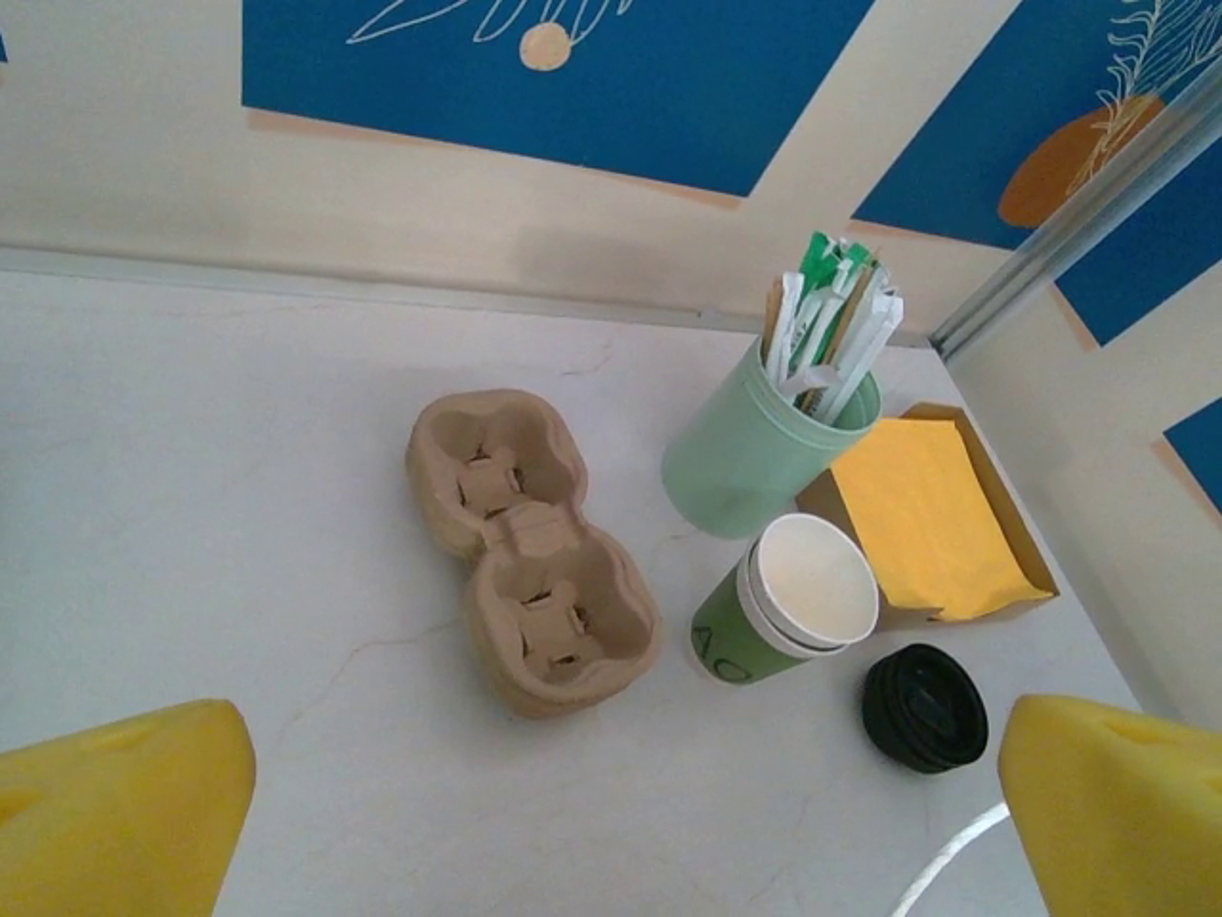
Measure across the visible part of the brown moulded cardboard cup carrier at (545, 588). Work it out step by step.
Real size ≈ 21.4 cm
Edge pixels: (449, 395), (601, 699)
Size in the image = √((601 - 449)² + (699 - 395)²) = 340 px
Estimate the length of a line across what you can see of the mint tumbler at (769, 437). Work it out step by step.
Real size ≈ 9.5 cm
Edge pixels: (720, 388), (810, 478)
Size in the image = √((810 - 720)² + (478 - 388)²) = 127 px
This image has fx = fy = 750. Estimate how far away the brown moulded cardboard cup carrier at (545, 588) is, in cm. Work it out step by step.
Distance = focal length × real size / size in the image = 750 × 21.4 / 340 = 47.2 cm
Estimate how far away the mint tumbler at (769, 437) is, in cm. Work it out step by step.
Distance = focal length × real size / size in the image = 750 × 9.5 / 127 = 56.1 cm
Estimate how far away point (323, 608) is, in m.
0.46
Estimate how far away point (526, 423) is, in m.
0.52
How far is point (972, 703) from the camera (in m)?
0.57
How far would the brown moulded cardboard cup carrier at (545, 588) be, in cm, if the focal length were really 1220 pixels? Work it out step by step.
Distance = focal length × real size / size in the image = 1220 × 21.4 / 340 = 76.8 cm
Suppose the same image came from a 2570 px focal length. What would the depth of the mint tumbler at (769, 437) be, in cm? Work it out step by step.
Distance = focal length × real size / size in the image = 2570 × 9.5 / 127 = 192.2 cm
